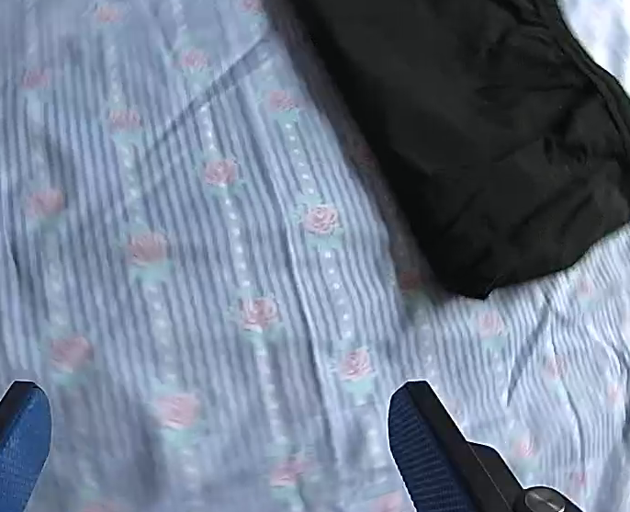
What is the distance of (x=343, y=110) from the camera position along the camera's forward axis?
0.383 m

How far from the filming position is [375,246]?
35.7cm

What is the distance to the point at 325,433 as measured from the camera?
12.21 inches

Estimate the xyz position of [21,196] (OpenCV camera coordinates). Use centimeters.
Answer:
(-16.8, -3.4, 29.2)

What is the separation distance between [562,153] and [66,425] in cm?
40.1

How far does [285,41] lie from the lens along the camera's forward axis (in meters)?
0.387

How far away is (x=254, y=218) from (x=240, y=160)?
0.039 m

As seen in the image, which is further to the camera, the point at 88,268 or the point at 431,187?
the point at 431,187

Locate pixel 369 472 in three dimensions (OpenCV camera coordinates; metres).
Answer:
(0.035, 0.126, 0.313)

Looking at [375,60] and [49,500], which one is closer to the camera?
[49,500]

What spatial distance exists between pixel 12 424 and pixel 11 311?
0.211m

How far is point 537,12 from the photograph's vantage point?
0.468 meters

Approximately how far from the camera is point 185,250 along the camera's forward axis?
31.5 centimetres

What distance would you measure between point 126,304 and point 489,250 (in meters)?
0.225

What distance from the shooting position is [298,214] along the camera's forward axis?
0.346 metres

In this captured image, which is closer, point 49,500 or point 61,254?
point 49,500

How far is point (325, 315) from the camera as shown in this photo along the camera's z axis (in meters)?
0.332

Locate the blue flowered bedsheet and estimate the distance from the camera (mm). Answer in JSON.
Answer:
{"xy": [40, 78], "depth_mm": 318}
